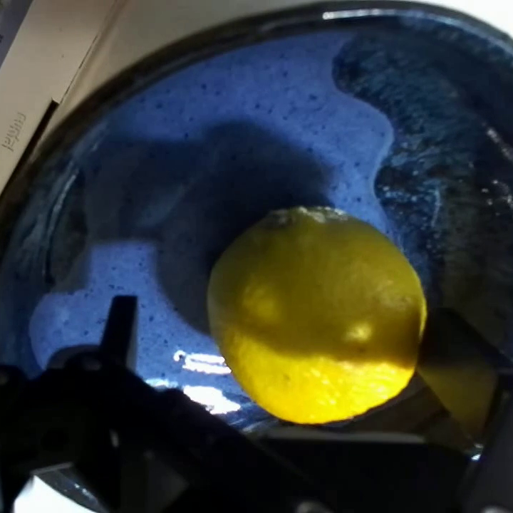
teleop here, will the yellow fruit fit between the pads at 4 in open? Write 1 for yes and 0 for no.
1
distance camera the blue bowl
6.1 in
